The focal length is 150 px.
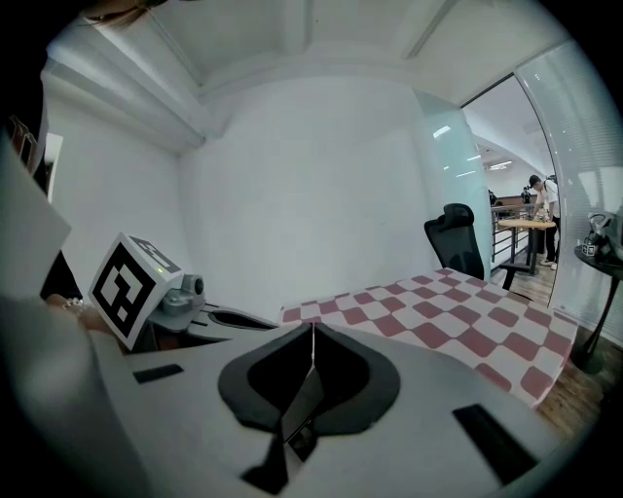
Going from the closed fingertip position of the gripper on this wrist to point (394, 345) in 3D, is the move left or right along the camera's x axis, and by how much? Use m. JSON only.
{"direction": "right", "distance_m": 0.049}

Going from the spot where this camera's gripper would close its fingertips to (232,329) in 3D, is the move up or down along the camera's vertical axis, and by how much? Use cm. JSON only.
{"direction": "down", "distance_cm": 2.0}

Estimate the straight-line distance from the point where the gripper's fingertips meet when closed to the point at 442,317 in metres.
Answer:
0.430

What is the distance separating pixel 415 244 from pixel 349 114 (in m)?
1.265

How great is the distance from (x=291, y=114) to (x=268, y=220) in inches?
36.68

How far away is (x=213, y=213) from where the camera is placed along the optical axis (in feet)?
3.544

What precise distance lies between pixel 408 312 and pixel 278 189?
1.099 metres

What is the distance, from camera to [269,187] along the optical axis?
1064mm

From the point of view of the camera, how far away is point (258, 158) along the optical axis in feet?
3.364

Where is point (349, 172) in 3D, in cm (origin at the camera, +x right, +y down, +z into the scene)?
(28.3, -60.4, 105.7)

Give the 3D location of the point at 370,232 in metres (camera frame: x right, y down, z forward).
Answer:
(0.452, -0.135, 1.129)

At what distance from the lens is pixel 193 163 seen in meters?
1.006

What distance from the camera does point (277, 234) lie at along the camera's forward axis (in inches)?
44.04

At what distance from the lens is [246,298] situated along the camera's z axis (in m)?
1.188

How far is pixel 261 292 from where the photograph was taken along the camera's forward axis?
1.183 m

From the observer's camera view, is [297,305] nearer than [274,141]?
Yes

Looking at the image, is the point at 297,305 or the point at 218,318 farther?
the point at 297,305

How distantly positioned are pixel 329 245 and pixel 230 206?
0.861 meters

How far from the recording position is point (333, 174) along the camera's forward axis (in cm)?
105.9

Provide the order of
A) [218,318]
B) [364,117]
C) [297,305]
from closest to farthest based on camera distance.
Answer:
[218,318]
[297,305]
[364,117]

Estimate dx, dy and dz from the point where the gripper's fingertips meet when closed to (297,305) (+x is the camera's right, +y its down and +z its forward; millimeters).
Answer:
(-59, 175, 469)

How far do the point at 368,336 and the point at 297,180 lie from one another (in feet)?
3.788

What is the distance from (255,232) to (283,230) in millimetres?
229

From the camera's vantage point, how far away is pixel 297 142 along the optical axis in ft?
3.322

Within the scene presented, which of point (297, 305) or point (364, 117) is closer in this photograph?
point (297, 305)

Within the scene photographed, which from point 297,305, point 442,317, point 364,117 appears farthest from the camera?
point 364,117

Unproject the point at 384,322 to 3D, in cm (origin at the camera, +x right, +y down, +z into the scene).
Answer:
(19.7, 20.4, 36.7)
